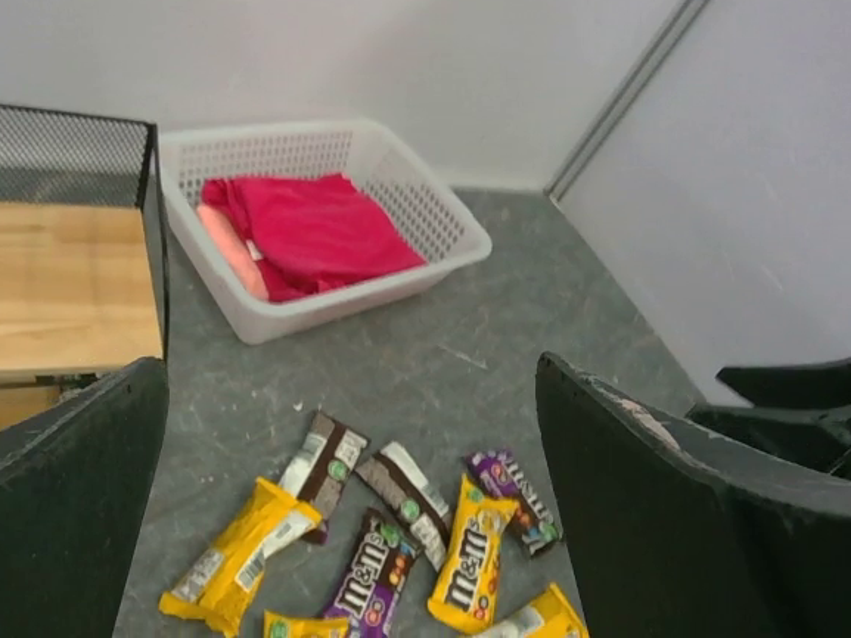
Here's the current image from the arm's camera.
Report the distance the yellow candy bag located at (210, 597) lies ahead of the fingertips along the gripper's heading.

About 4.0 cm.

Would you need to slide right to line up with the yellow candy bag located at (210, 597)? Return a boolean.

False

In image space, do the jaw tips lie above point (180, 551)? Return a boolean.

True.

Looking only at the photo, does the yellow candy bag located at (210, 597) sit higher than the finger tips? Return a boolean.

False.

